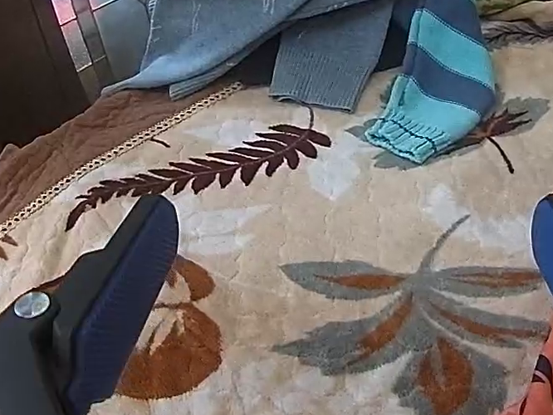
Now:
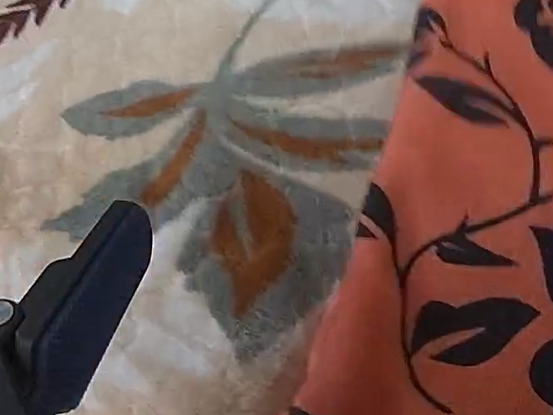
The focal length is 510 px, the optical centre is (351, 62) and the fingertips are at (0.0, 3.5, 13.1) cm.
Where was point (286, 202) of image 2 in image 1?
[467, 361]
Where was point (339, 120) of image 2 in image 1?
[501, 316]
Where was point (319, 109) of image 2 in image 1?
[489, 307]
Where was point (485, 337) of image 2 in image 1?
out of view
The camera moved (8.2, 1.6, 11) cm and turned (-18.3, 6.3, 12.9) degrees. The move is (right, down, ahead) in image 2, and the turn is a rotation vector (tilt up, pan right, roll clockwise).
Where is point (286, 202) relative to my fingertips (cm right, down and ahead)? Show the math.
In image 1: (467, 361)
Lens distortion: too large to triangulate
Depth: about 16.8 cm
Right of the camera = (x - centre x) * depth / focal length = (286 - 351) * 16.8 / 510 = -2.1 cm
Down from the camera = (y - centre y) * depth / focal length = (202 - 62) * 16.8 / 510 = 4.6 cm
Offset = (right, down, depth) - fingertips = (-2.1, 4.6, 16.8) - (0.0, 3.5, 13.1) = (-2.1, 1.1, 3.7) cm
Between the fingers? no
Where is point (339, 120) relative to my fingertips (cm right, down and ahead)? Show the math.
In image 1: (501, 316)
Lens distortion: too large to triangulate
Depth: about 18.8 cm
Right of the camera = (x - centre x) * depth / focal length = (339 - 351) * 18.8 / 510 = -0.4 cm
Down from the camera = (y - centre y) * depth / focal length = (120 - 62) * 18.8 / 510 = 2.1 cm
Offset = (right, down, depth) - fingertips = (-0.4, 2.1, 18.8) - (0.0, 3.5, 13.1) = (-0.4, -1.4, 5.7) cm
Between the fingers? no
